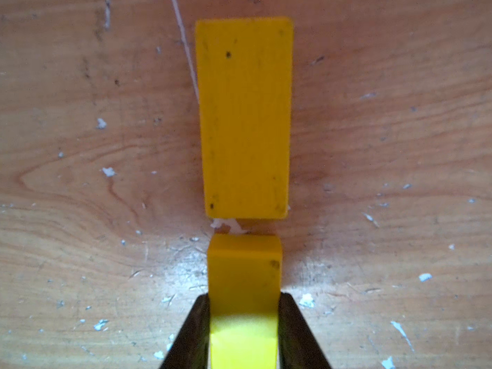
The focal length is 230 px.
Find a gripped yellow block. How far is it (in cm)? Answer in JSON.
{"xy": [244, 263], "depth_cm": 8.4}
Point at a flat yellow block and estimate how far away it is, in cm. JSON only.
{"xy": [246, 119], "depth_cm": 7.6}
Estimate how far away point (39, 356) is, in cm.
12.6
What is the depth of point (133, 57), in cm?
8.6
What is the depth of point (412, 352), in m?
0.11
